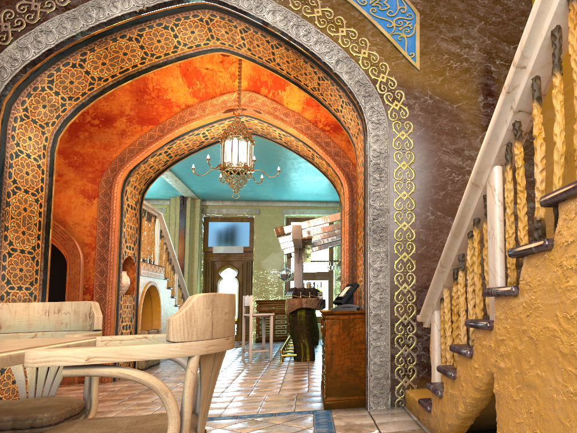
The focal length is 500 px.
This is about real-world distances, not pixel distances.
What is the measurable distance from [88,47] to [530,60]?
16.4 ft

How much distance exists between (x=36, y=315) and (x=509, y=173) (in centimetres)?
275

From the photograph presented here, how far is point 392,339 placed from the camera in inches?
206

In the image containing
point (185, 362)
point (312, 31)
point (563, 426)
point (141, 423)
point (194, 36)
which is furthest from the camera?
point (194, 36)

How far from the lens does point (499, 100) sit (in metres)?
2.59

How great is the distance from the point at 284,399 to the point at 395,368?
153 cm

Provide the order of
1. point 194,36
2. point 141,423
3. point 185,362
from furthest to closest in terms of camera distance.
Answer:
1. point 194,36
2. point 185,362
3. point 141,423

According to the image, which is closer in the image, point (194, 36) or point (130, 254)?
point (194, 36)

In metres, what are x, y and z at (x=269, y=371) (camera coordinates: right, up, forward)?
(-0.29, -2.62, 8.60)

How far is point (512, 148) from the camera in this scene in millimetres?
2723

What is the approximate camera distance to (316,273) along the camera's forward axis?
53.9 ft

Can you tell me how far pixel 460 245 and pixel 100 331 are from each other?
7.46 feet

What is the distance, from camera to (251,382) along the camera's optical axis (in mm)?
7522

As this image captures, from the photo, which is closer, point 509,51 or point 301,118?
point 509,51

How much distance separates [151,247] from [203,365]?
9342 mm

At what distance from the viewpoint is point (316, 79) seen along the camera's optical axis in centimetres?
626

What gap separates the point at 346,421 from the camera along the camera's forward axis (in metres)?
4.62

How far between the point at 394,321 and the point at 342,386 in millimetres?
876

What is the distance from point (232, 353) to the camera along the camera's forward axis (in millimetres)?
12327

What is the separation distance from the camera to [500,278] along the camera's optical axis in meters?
2.71

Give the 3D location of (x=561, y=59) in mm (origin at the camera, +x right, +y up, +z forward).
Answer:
(1221, 733, 2144)

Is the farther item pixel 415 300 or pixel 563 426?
pixel 415 300

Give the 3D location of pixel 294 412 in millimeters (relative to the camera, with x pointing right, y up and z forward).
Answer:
(76, -2034, 5193)
